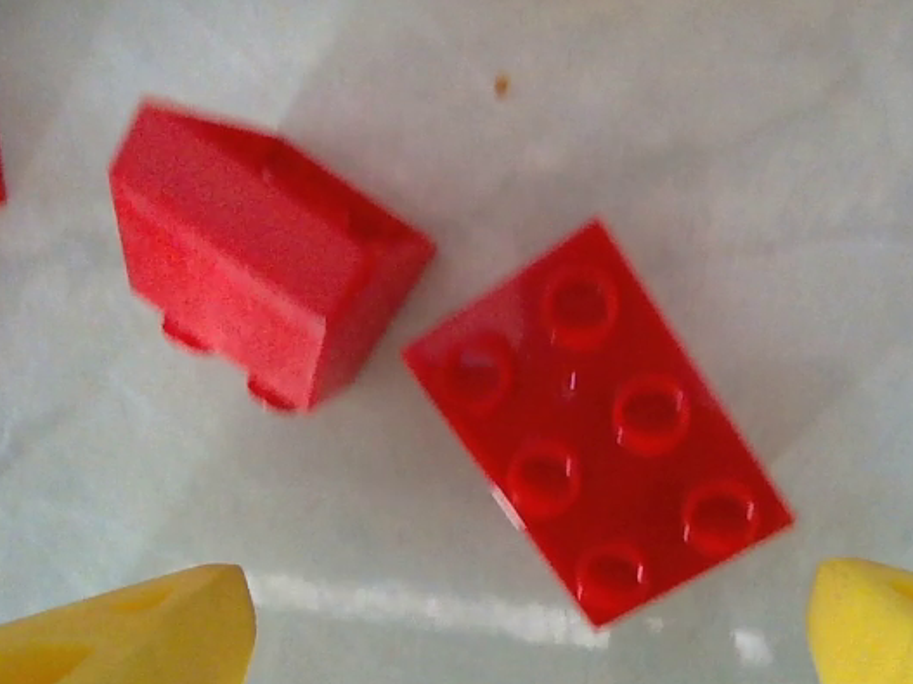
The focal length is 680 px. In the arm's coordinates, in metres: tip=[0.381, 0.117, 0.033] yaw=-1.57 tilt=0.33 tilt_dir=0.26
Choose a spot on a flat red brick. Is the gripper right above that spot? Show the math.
Flat red brick: pixel (598, 423)
Going straight down, the gripper lands at: (538, 536)
Gap right in the picture ~ 0.010 m
Gap up in the picture ~ 0.026 m
Picture right, in the arm's axes = (cos(yaw), sin(yaw)) = (cos(-1.57), sin(-1.57)) = (0.001, -1.000)
Picture up, in the arm's axes = (-sin(yaw), cos(yaw)) = (1.000, 0.001)
Move = gap right * picture right + gap up * picture up = 0.010 * (0.001, -1.000) + 0.026 * (1.000, 0.001) = (0.026, -0.010) m
Goal = tip + move = (0.381, 0.117) + (0.026, -0.010) = (0.407, 0.107) m
Distance to move = sqrt(0.026**2 + (-0.010)**2) = 0.028 m
Lined up (within 0.02 m)? 0.028 >= 0.02, so no
